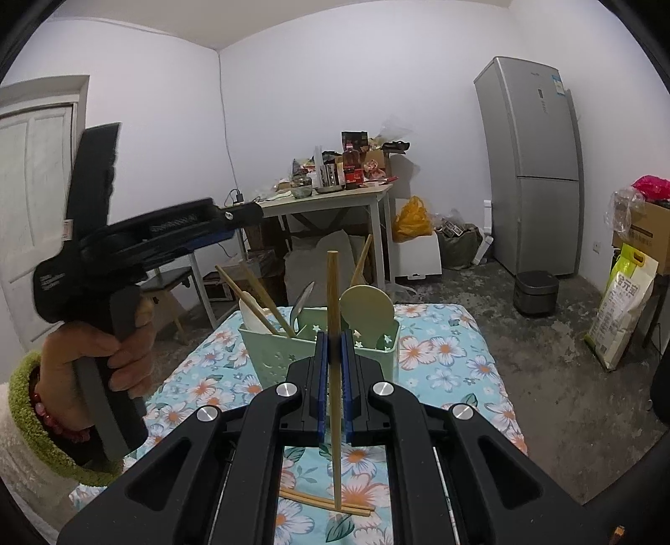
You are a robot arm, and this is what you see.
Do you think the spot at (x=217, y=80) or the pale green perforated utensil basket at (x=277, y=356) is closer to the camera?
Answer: The pale green perforated utensil basket at (x=277, y=356), it seems.
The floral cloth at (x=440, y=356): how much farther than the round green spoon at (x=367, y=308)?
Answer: by 0.11 m
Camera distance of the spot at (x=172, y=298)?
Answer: Approximately 1.80 m.
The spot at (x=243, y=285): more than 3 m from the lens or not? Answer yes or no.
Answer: No
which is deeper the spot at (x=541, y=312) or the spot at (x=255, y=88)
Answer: the spot at (x=255, y=88)
